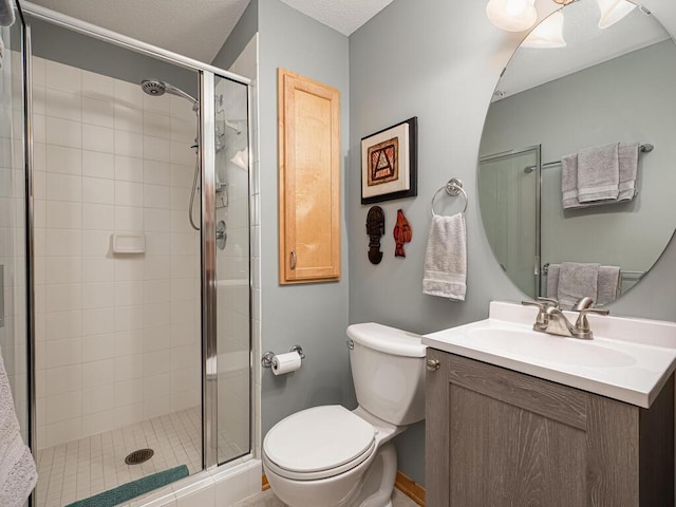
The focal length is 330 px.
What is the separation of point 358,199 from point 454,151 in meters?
0.62

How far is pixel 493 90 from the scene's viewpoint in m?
1.28

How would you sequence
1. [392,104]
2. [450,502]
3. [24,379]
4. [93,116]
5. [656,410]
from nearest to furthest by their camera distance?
[656,410] < [450,502] < [24,379] < [392,104] < [93,116]

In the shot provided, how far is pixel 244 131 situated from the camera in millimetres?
1689

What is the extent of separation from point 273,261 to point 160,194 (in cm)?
115

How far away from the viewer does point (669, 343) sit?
2.97 feet

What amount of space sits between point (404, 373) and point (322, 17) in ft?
6.09

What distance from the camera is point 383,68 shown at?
1.73m

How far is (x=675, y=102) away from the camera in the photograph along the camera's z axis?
0.91 metres

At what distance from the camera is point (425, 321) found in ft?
5.06

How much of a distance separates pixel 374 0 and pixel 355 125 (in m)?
0.59

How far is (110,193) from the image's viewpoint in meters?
2.08

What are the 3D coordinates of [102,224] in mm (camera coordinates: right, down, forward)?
(-1471, -182, 2061)

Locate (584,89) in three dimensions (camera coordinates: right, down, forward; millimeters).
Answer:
(800, -533, 1068)

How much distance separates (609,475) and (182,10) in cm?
249

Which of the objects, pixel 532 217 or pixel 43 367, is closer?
pixel 532 217

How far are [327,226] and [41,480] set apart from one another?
192 cm

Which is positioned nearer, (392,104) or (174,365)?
(392,104)

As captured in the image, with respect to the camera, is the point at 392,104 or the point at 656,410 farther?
the point at 392,104

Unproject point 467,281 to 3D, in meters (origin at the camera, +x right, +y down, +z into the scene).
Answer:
(0.54, 0.12, 1.37)

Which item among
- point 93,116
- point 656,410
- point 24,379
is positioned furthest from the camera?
point 93,116

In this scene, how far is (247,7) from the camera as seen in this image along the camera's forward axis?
172cm

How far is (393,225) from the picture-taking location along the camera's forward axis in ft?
5.55
